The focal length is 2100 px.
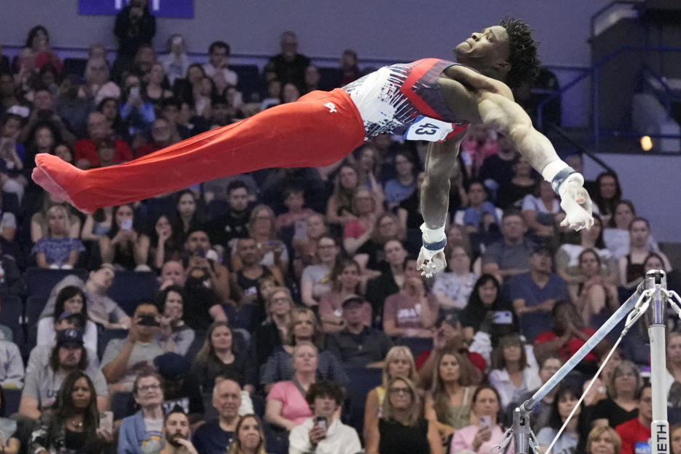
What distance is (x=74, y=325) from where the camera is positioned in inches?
537

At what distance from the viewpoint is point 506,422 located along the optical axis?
13.7 metres

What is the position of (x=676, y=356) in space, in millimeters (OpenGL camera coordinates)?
(2325, -895, -14494)

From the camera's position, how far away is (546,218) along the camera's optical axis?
697 inches

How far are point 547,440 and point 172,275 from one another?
311 cm

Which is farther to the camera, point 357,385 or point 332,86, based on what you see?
point 332,86

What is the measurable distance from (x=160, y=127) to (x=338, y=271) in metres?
3.13

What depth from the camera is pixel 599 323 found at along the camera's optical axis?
15.5m

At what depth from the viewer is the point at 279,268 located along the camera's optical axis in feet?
51.4

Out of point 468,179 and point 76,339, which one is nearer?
point 76,339

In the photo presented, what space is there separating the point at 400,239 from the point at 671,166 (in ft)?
15.9

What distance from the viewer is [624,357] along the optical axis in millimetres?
14755

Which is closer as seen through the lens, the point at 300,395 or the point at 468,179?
the point at 300,395

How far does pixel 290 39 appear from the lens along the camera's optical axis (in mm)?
20849

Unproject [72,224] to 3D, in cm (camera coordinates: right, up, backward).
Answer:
(-199, 2, -1561)

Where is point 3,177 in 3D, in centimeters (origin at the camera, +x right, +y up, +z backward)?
(-267, 39, -1662)

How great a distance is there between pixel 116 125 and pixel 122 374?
511 cm

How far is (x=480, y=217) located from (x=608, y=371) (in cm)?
380

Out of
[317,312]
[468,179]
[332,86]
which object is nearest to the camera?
[317,312]

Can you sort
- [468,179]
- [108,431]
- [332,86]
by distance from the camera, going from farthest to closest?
[332,86] > [468,179] > [108,431]

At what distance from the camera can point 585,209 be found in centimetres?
690

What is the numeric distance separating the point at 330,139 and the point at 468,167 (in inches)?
426

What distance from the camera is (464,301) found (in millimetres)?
15715
